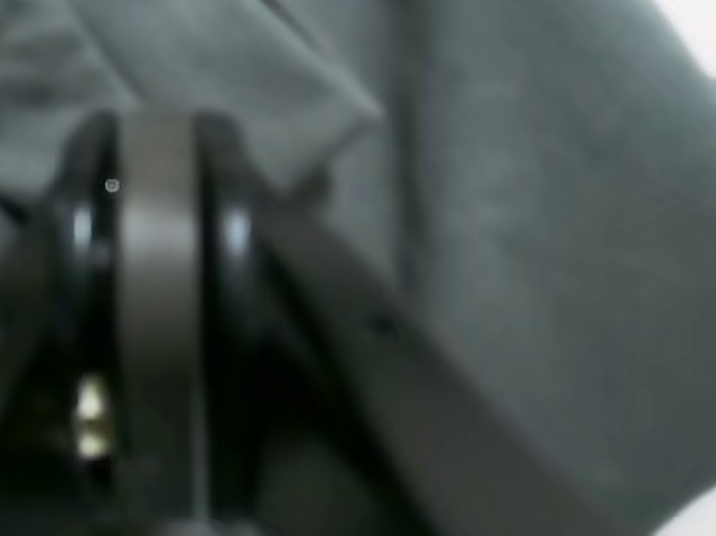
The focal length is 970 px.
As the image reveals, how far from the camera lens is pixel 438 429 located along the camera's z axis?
0.238 feet

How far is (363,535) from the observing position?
75mm

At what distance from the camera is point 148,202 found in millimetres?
94

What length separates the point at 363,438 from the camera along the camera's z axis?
7.3 centimetres

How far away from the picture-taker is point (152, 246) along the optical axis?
9.2 centimetres

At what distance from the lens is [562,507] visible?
6.7 centimetres

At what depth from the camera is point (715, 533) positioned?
0.222m

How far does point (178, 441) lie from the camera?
0.311ft

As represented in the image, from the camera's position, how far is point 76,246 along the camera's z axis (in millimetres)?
91
